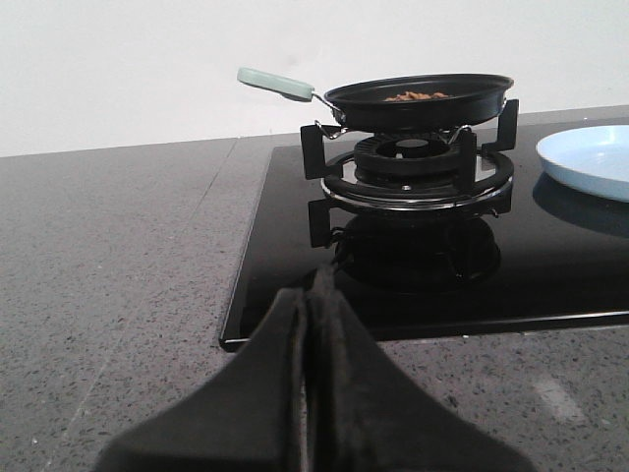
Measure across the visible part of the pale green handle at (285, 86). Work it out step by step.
True span ≈ 6.2 cm
Edges: (238, 74), (312, 94)
Apparent span = √((312 - 238)² + (94 - 74)²) = 77 px
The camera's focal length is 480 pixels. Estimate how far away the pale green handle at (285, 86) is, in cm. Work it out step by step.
Distance from the camera = focal length × true span / apparent span = 480 × 6.2 / 77 = 38.6 cm
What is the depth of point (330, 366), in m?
0.087
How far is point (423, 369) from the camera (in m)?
0.229
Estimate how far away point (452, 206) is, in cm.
38.6
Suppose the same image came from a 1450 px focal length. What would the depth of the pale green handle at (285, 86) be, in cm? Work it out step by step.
Distance from the camera = focal length × true span / apparent span = 1450 × 6.2 / 77 = 116.8 cm
